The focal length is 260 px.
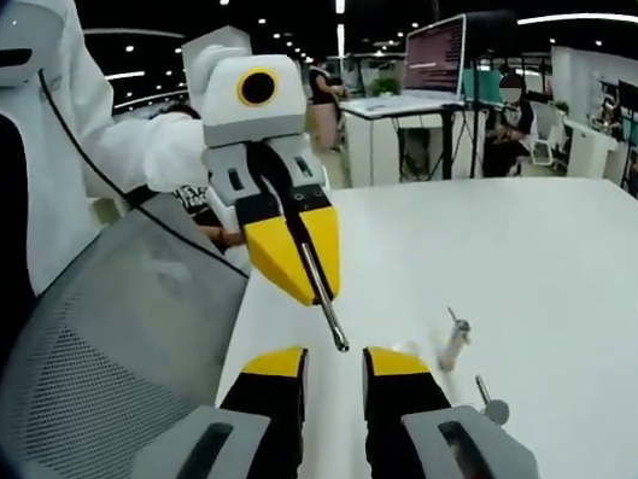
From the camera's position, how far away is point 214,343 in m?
0.262

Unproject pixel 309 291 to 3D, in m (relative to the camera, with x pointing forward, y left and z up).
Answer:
(0.112, 0.004, -0.023)

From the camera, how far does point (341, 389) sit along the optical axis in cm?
20.0

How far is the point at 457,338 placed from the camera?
0.165 metres

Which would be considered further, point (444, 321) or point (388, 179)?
point (388, 179)

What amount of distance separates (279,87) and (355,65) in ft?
18.197

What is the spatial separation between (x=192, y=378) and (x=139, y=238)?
0.530 ft

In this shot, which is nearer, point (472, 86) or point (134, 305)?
point (134, 305)

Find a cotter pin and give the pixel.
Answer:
(326,297)

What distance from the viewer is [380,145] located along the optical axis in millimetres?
1787

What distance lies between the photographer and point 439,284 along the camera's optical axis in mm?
286

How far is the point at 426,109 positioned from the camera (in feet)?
1.611

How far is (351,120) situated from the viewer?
200.5cm

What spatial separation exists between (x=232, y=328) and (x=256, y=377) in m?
0.237

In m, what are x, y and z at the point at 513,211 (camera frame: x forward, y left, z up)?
(0.388, -0.375, 0.052)

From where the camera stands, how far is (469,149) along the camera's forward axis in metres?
1.692

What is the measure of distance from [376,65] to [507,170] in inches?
153.60

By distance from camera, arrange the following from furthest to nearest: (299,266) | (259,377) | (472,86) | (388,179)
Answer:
(388,179)
(472,86)
(299,266)
(259,377)
